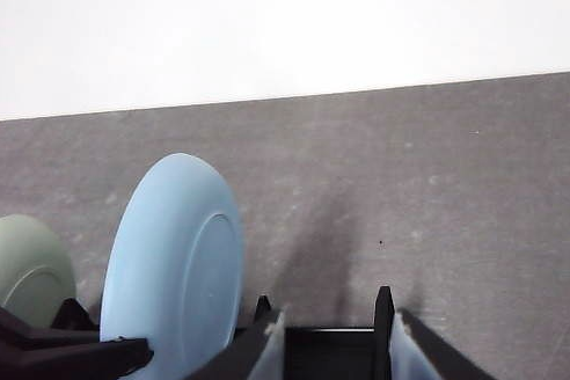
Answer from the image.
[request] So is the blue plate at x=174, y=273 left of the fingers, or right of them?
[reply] Left, that's it.
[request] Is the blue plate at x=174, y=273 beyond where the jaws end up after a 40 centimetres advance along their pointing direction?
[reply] No.
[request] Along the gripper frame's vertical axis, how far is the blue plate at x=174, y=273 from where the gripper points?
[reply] The gripper should go 7.6 centimetres down.
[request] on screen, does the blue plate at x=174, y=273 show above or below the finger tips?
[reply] The blue plate at x=174, y=273 appears above the finger tips in the camera image.
